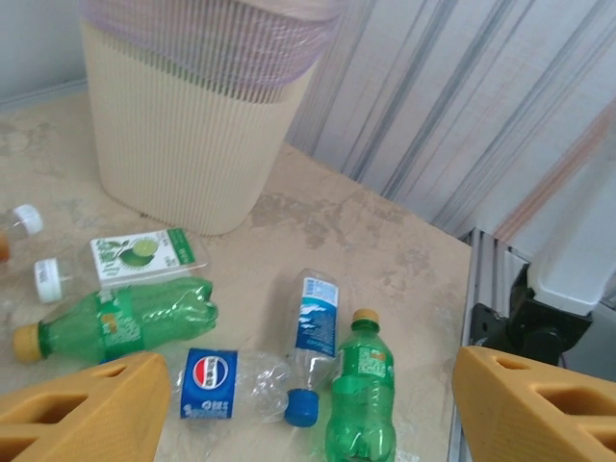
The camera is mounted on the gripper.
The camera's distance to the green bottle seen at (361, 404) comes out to 0.33m.
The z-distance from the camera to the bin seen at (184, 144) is 0.39m.
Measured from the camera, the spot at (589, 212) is 0.33m away.
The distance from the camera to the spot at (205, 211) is 0.46m.
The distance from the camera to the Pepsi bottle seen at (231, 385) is 0.30m.
